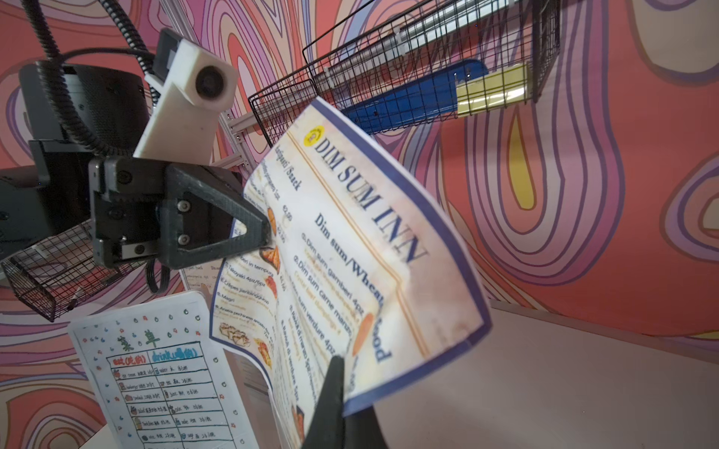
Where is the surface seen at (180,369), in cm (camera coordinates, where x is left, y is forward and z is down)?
(20.2, 30.4, 16.4)

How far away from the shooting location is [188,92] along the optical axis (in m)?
0.168

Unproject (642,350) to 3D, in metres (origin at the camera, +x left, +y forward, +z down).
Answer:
(-0.407, 0.346, 0.161)

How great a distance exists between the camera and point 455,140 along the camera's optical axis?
1.413 ft

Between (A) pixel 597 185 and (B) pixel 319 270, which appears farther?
(A) pixel 597 185

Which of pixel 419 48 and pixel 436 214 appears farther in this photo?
pixel 419 48

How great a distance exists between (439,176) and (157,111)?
43.4 centimetres

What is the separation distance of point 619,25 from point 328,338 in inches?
16.20

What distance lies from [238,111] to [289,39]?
307mm

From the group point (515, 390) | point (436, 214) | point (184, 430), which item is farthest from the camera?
point (515, 390)

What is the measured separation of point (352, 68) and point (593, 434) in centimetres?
57.1

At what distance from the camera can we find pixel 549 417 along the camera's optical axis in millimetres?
320

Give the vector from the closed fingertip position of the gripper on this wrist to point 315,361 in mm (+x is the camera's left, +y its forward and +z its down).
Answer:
(15, 14, 5)

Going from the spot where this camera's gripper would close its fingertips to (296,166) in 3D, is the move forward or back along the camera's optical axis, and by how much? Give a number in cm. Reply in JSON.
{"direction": "forward", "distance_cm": 4.1}

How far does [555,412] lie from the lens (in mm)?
323

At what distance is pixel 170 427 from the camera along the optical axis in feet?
1.071

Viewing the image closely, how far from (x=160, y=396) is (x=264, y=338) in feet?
0.865

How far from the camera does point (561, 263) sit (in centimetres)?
40.8

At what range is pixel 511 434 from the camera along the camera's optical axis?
12.54 inches

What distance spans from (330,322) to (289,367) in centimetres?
4.6

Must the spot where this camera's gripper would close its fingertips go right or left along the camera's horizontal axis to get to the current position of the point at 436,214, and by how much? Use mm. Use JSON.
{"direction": "right", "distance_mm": 30}

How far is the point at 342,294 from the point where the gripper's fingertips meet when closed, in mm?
25

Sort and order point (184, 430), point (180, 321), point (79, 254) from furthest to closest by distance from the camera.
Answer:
1. point (79, 254)
2. point (184, 430)
3. point (180, 321)

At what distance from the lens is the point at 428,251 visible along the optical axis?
8.4cm

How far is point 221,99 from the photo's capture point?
0.187m

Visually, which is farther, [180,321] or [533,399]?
[533,399]

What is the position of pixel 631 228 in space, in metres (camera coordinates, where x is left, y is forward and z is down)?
(-0.378, 0.333, 0.005)
